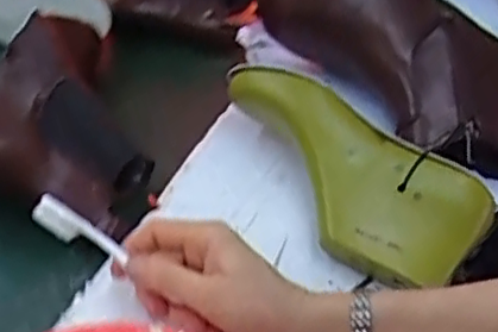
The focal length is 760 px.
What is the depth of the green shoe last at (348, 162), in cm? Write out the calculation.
Endpoints: (228, 80), (486, 236)
True span ≈ 24.5 cm
Span in the image = sqrt((486 - 228)^2 + (236 - 80)^2) = 301 px
Depth = focal length * true span / span in the image = 760 * 24.5 / 301 = 61.9 cm
